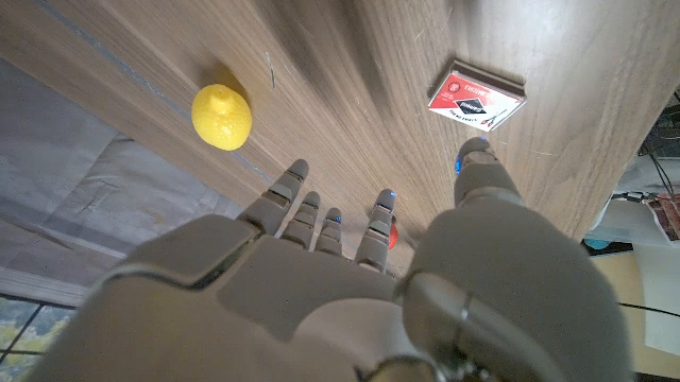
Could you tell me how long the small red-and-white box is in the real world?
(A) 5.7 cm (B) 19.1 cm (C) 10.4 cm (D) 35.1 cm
A
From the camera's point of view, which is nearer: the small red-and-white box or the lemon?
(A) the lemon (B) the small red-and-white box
B
